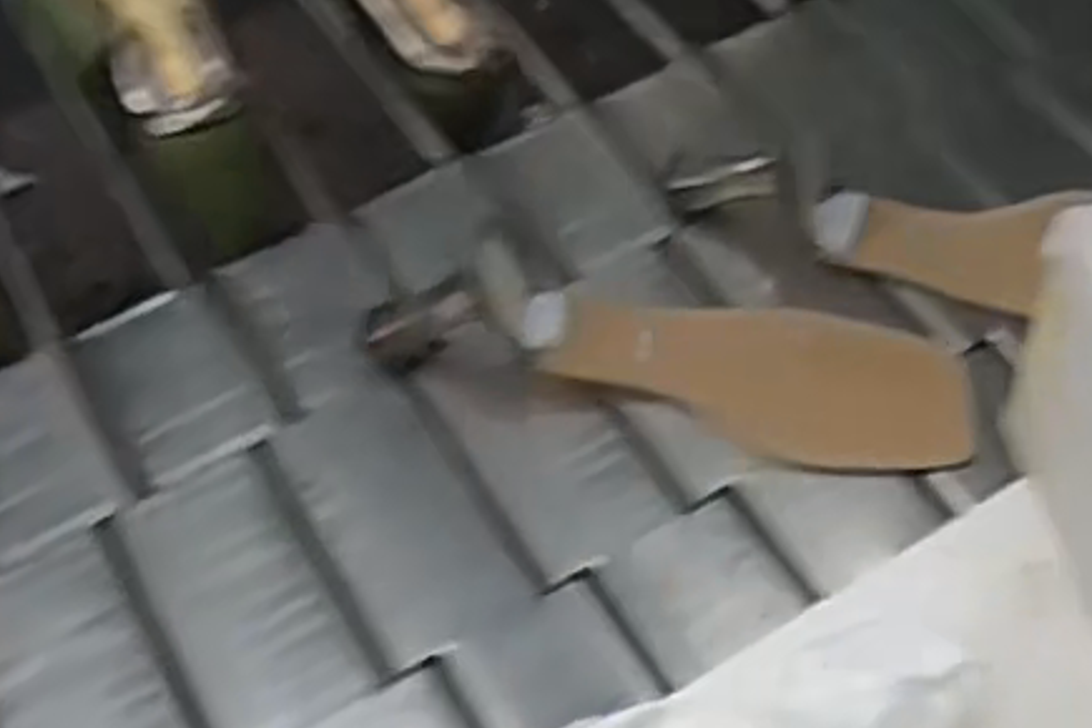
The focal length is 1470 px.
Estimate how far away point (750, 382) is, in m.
0.594
